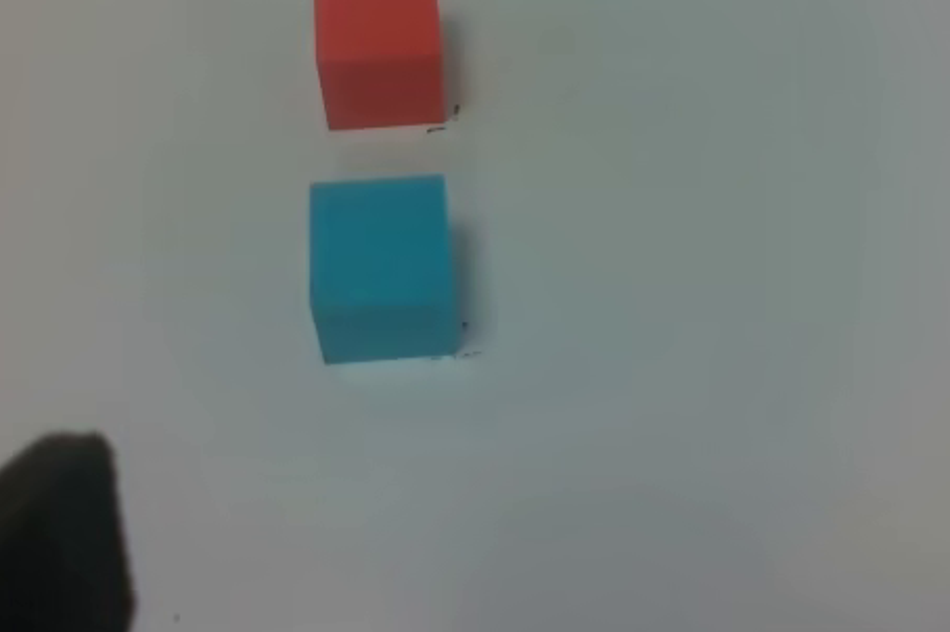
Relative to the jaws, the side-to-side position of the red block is 40 mm to the left.
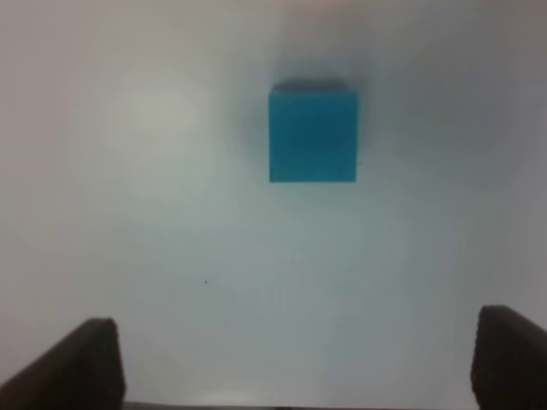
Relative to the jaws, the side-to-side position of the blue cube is 15 mm to the right.
